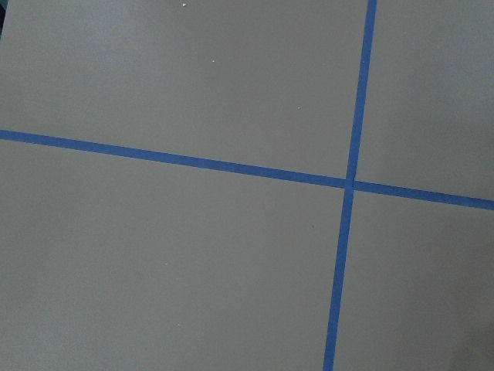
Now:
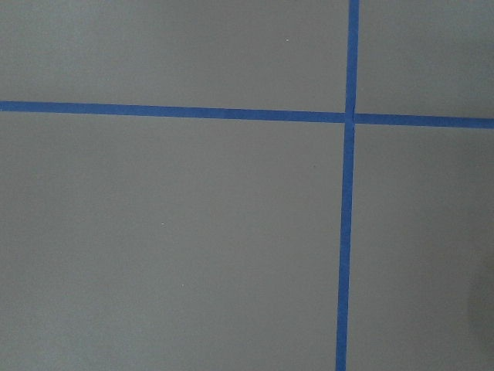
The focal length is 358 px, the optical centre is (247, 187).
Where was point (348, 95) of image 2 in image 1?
[350, 163]
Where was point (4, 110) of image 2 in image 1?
[35, 143]
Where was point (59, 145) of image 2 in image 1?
[80, 180]
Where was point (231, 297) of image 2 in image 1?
[222, 342]
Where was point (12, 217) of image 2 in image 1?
[28, 242]
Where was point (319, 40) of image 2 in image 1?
[328, 111]
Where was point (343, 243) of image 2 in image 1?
[333, 301]
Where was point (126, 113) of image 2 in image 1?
[145, 157]
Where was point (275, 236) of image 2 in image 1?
[269, 287]
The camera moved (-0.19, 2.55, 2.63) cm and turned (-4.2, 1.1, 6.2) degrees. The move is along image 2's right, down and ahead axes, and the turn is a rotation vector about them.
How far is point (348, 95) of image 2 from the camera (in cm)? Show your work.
Same point in image 1: (350, 163)
Lens distortion: small
With the camera's turn undone = (350, 163) rotated by (4.2, -1.1, -6.2) degrees = (339, 126)
Shift in y = 126 - 95 = 31 px
Pixels from centre = 126 - 187 = -61 px
Depth = (focal length * move down - pixels from centre * move ahead) / shift = (358 * 2.55 - (-61) * 2.63) / 31 = (912.9 - (-160.43)) / 31 = 1073.33 / 31 = 34.6 cm
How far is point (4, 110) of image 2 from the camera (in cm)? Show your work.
Same point in image 1: (35, 143)
Lens distortion: small
With the camera's turn undone = (35, 143) rotated by (4.2, -1.1, -6.2) degrees = (18, 140)
Shift in y = 140 - 110 = 30 px
Pixels from centre = 140 - 187 = -47 px
Depth = (focal length * move down - pixels from centre * move ahead) / shift = (358 * 2.55 - (-47) * 2.63) / 30 = (912.9 - (-123.61)) / 30 = 1036.51 / 30 = 34.6 cm
